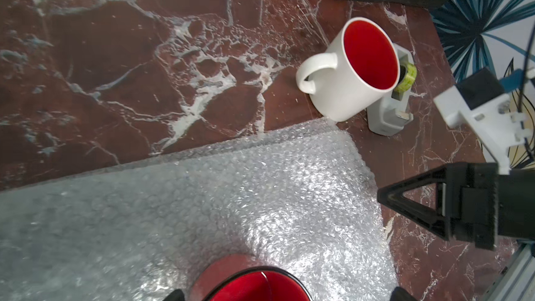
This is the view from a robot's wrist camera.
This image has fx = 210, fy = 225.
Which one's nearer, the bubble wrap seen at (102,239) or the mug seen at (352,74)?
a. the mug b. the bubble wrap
b
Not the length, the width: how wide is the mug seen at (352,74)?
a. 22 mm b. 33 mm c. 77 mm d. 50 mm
c
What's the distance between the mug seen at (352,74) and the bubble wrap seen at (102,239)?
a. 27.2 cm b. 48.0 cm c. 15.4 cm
a
